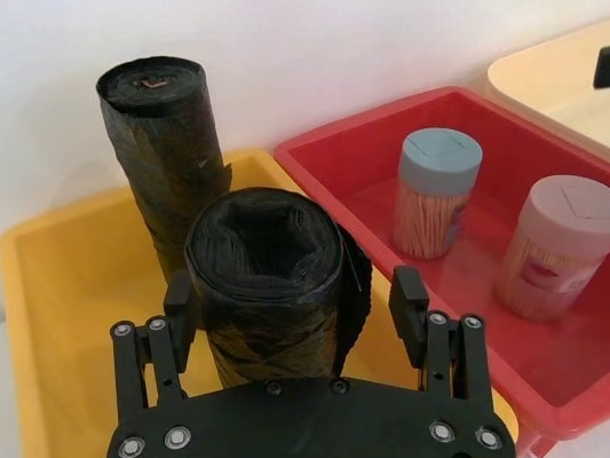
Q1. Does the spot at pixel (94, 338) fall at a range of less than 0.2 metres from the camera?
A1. no

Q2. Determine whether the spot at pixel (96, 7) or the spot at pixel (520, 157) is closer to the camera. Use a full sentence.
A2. Weighing the spot at pixel (96, 7) against the spot at pixel (520, 157) for camera distance, the nearer is the spot at pixel (96, 7).

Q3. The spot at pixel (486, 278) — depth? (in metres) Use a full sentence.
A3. In camera coordinates, the spot at pixel (486, 278) has a depth of 0.326 metres.

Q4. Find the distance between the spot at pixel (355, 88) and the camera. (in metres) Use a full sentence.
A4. Judging by eye, the spot at pixel (355, 88) is 0.350 metres from the camera.

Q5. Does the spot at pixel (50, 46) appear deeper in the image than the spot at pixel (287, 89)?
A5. no

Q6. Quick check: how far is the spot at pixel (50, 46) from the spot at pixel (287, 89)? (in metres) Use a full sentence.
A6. A straight line from the spot at pixel (50, 46) to the spot at pixel (287, 89) would be 0.149 metres long.

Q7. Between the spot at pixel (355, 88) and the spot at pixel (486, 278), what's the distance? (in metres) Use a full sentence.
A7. The real-world distance between the spot at pixel (355, 88) and the spot at pixel (486, 278) is approximately 0.171 metres.

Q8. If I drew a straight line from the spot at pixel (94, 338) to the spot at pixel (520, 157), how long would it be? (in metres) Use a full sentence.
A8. A straight line from the spot at pixel (94, 338) to the spot at pixel (520, 157) would be 0.328 metres long.

